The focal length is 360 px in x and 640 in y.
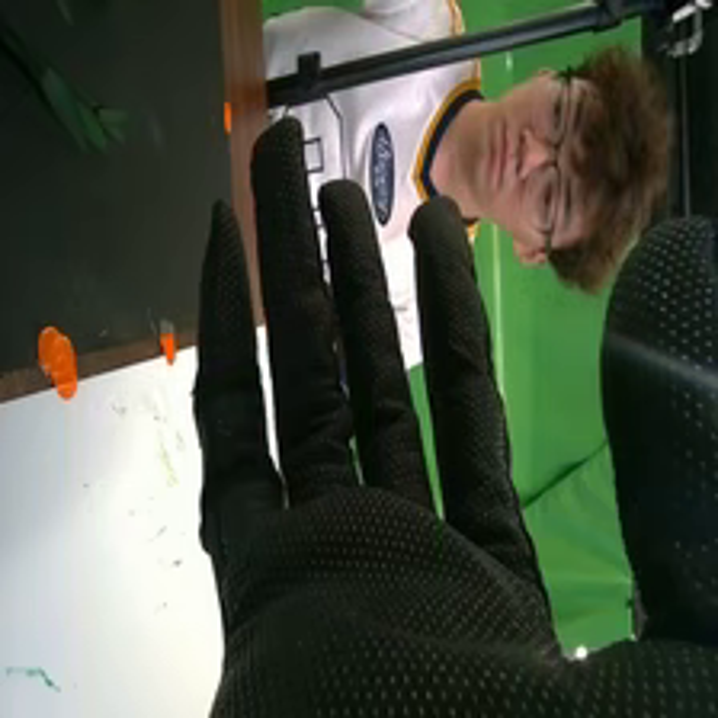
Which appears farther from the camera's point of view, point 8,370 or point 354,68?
point 354,68

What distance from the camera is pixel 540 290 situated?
1321 millimetres

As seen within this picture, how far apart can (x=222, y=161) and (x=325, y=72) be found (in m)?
0.19

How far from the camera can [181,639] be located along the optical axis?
243 mm

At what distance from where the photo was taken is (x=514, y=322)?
4.385 ft

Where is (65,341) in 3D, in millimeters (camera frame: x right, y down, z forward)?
(-141, -4, 171)

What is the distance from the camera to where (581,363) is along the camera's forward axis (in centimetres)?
132.4

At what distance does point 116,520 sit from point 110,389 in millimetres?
40

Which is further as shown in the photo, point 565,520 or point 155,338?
point 565,520

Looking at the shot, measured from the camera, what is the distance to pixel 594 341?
1310mm

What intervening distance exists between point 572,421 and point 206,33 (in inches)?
55.41

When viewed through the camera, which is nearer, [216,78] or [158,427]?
[158,427]

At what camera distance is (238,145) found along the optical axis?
38.2 centimetres

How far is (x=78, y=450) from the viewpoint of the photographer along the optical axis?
174mm

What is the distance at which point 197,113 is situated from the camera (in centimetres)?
29.9

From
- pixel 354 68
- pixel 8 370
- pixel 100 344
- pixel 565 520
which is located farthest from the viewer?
pixel 565 520

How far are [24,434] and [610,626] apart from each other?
5.393 ft

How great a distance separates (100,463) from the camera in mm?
186

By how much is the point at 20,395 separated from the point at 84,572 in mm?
55

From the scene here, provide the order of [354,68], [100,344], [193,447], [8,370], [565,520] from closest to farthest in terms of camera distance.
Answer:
[8,370], [100,344], [193,447], [354,68], [565,520]

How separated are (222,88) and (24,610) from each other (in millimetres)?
287

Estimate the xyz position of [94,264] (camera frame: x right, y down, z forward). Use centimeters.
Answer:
(-14.1, -2.7, 18.9)

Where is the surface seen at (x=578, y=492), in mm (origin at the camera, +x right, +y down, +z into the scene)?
(806, 285, 1342)
